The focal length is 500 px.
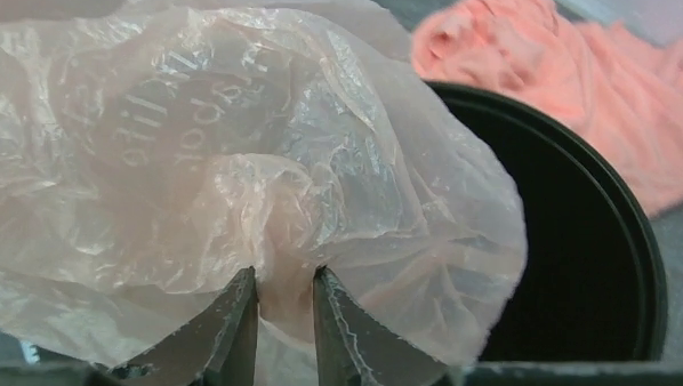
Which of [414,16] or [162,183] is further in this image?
[414,16]

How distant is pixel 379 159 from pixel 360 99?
0.062 ft

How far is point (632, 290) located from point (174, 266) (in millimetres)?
224

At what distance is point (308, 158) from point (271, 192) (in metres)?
0.016

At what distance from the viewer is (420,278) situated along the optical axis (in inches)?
6.53

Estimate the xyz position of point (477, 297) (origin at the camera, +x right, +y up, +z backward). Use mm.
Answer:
(49, -38, -182)

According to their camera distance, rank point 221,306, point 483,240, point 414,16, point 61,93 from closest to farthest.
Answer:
1. point 221,306
2. point 61,93
3. point 483,240
4. point 414,16

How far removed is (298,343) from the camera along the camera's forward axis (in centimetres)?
15.0

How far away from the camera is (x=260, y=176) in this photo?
14.1 cm

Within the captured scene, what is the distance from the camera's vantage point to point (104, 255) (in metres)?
0.149

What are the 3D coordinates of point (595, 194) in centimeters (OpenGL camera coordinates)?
(13.7, -0.2, -28.3)

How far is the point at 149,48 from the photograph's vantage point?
5.69 inches

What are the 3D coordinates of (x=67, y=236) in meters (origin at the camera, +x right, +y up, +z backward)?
(-0.088, -0.014, -0.149)

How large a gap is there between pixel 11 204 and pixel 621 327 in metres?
0.277

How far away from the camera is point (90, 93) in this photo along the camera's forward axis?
0.143m

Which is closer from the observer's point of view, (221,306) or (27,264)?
(221,306)

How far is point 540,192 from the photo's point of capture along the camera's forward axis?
0.317 metres

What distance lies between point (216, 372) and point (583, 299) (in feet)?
0.932

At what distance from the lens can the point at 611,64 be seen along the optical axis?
651 mm

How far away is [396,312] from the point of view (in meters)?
0.163

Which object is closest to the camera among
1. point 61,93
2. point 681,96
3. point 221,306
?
point 221,306

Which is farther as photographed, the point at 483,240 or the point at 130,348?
the point at 483,240

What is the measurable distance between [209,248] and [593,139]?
1.852ft
